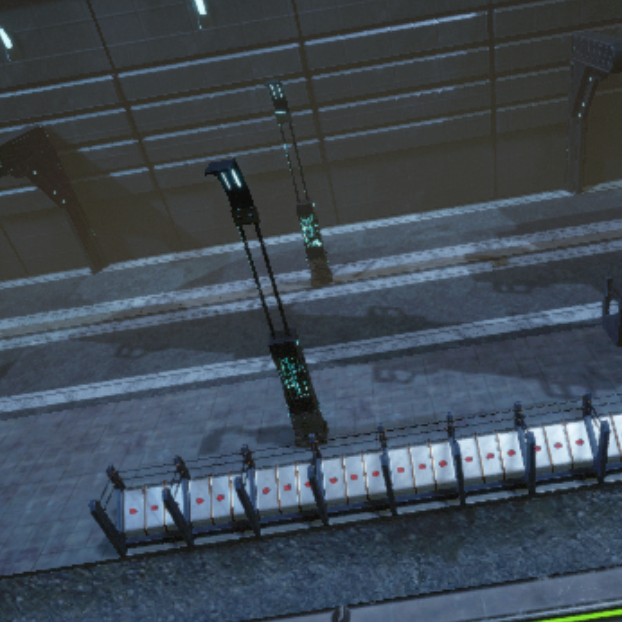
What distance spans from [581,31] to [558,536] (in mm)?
16888

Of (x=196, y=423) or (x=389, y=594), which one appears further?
(x=196, y=423)

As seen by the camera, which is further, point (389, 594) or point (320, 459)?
point (320, 459)

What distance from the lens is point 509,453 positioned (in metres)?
9.35

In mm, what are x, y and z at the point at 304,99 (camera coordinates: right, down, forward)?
(4, -6728, 20621)

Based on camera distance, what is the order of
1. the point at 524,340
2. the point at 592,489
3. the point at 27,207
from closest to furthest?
the point at 592,489
the point at 524,340
the point at 27,207

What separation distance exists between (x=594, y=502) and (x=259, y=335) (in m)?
9.93

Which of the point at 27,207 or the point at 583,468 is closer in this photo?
the point at 583,468

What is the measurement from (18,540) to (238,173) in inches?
313

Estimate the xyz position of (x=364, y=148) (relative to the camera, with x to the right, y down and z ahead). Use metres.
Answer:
(2.02, -5.46, 21.15)

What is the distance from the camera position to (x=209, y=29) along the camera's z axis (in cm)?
2016

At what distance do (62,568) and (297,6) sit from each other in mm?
17081

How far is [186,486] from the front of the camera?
10269 millimetres

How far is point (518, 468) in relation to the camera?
923 centimetres

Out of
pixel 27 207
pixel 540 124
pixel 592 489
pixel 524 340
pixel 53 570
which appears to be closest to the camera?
pixel 592 489

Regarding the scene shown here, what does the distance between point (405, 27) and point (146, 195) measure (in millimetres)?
10484

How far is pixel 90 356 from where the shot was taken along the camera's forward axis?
17.3 meters

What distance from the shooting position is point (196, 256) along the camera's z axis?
22739mm

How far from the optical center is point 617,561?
846 centimetres

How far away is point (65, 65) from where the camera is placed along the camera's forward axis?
21.0 meters

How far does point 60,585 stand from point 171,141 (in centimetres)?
1529

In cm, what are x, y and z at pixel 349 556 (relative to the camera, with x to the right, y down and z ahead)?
(68, 429, 949)

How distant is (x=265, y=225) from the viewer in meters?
22.9
